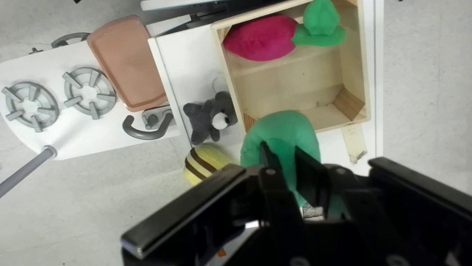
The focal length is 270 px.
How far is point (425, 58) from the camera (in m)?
1.128
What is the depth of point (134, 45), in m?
0.676
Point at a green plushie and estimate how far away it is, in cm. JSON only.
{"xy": [280, 127], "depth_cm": 17.0}
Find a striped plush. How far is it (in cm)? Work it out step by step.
Location: (202, 162)
Opposite edges: (184, 172), (219, 151)
Apparent span = √((219 - 184)² + (172 - 151)²) = 41 px
Actual span ≈ 5.0 cm
Distance = focal length × actual span / apparent span = 270 × 5.0 / 41 = 32.9 cm
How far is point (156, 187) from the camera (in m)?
1.416
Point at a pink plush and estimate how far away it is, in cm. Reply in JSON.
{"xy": [261, 38], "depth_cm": 25.9}
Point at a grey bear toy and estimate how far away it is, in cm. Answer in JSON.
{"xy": [210, 118], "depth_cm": 31.7}
